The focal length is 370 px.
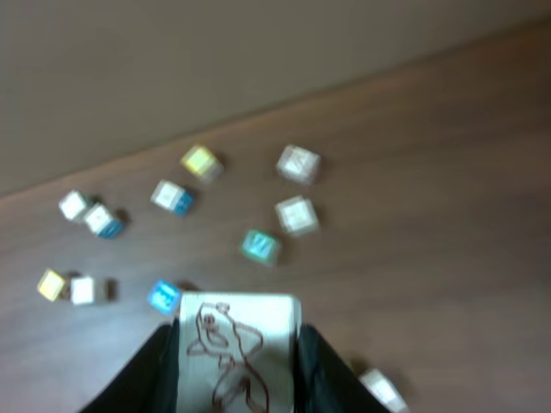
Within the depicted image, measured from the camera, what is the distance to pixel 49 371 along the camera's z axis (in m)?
0.449

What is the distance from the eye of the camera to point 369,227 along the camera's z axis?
1.439ft

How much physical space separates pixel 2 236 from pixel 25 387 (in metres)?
0.221

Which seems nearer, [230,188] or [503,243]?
[503,243]

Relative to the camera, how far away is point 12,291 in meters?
0.491

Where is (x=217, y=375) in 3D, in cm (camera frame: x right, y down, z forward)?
(-1.3, 3.9, 8.4)

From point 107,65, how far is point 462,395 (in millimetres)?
481

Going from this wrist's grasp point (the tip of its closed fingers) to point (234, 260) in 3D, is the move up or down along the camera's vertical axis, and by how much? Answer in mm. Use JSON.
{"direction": "down", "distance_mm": 32}

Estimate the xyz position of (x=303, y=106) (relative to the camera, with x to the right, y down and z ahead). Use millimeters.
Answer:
(36, -133, 500)

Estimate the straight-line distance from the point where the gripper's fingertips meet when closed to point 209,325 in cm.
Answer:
1.1

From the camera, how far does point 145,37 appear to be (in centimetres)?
34.7

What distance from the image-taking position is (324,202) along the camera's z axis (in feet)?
1.496

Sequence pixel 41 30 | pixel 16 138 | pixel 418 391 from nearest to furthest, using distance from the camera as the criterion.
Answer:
pixel 41 30
pixel 418 391
pixel 16 138

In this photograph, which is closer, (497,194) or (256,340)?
(256,340)

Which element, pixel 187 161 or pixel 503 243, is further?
pixel 187 161

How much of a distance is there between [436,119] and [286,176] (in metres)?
0.190

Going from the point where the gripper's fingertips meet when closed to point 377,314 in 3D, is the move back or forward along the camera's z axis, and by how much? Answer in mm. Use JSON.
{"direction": "forward", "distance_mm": 315}

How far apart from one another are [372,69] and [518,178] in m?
0.206

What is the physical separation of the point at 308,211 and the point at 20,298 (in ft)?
1.368

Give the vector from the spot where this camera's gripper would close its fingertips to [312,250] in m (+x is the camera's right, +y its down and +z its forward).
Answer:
(0.052, 0.017, 0.347)

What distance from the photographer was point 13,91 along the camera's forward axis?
0.367 metres

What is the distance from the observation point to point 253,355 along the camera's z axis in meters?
0.085

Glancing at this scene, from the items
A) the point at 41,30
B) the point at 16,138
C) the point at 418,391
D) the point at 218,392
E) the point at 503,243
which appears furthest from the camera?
the point at 16,138

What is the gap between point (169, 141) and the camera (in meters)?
0.519

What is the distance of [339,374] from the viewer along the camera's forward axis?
0.068m

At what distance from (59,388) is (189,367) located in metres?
0.477

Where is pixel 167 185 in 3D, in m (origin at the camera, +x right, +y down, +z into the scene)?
(-0.136, -0.027, 0.455)
